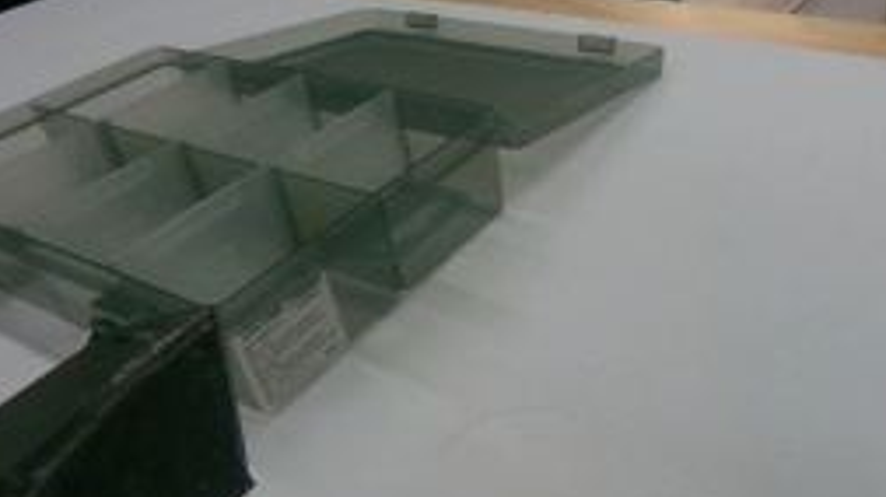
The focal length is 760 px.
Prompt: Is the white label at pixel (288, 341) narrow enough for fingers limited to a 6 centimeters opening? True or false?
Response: true

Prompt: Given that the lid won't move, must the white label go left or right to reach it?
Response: right

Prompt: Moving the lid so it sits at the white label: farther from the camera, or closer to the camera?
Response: closer

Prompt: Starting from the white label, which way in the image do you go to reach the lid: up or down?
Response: up

